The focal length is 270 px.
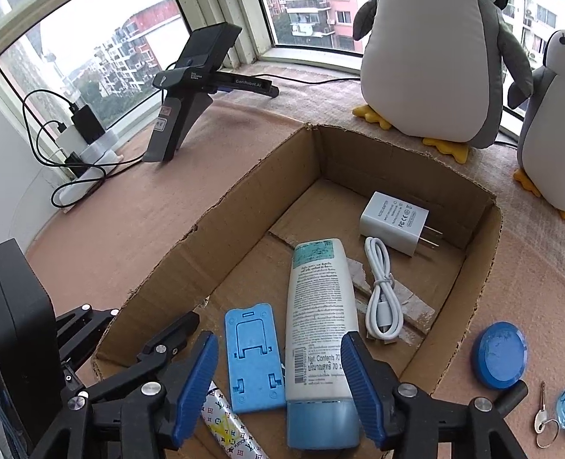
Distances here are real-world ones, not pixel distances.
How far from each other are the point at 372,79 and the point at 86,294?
41.5cm

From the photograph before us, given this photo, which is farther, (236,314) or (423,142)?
(423,142)

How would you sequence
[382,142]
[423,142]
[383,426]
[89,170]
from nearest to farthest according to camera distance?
1. [383,426]
2. [382,142]
3. [423,142]
4. [89,170]

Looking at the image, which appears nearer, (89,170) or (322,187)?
(322,187)

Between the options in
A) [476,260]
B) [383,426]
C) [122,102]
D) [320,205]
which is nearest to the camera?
[383,426]

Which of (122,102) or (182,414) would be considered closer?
(182,414)

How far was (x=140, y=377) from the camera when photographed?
0.410 ft

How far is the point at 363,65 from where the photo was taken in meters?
0.27

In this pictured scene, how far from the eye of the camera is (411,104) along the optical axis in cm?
24.7

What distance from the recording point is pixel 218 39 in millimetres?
285

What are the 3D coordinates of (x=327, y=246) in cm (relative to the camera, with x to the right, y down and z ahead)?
(3.2, 1.2, 19.1)

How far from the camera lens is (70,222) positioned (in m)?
0.34

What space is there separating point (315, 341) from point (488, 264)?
0.368 ft

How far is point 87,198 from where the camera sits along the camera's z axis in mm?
367

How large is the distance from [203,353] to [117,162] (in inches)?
16.47

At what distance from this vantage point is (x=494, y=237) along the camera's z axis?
129 mm

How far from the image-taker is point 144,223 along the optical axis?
0.29m

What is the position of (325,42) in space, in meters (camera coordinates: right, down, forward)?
(0.081, -0.363, 0.423)

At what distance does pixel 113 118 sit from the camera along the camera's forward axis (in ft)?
1.44

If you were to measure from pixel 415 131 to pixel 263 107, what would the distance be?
219 millimetres

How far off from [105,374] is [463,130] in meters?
0.39

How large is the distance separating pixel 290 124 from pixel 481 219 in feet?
0.83

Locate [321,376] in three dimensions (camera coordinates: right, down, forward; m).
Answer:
(0.022, 0.079, 0.131)
